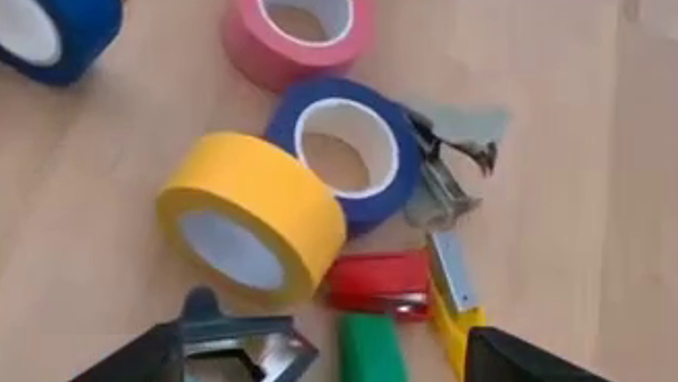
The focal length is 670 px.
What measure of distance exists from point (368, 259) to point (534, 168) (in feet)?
0.381

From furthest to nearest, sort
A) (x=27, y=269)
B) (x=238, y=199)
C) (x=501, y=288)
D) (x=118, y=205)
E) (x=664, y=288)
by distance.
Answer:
(x=664, y=288) > (x=501, y=288) > (x=118, y=205) > (x=27, y=269) > (x=238, y=199)

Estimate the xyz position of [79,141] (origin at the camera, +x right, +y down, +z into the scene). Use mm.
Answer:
(-98, -19, 246)

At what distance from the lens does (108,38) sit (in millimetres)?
231

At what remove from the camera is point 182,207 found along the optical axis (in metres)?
0.210

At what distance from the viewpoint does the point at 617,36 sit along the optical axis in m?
0.387

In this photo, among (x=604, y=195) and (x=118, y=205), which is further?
(x=604, y=195)

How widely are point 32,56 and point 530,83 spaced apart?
0.764 feet

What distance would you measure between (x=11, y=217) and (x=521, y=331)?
20.6 cm

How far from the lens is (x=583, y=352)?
292 mm

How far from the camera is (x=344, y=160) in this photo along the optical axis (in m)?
0.290

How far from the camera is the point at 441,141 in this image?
0.264m

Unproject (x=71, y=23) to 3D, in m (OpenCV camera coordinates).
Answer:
(-0.087, -0.054, 0.213)

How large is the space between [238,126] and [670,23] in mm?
274

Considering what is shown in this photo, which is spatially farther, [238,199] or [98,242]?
[98,242]

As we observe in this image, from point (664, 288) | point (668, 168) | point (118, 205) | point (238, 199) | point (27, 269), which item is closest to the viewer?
point (238, 199)

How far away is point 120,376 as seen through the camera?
0.260 feet

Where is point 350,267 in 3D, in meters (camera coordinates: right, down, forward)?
(0.003, 0.028, 0.248)

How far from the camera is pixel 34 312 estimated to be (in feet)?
0.703

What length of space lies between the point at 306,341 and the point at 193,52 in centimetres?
13.2

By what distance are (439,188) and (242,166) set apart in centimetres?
11.0

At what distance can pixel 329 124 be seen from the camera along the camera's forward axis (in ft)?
0.920

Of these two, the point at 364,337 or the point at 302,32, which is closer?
the point at 364,337
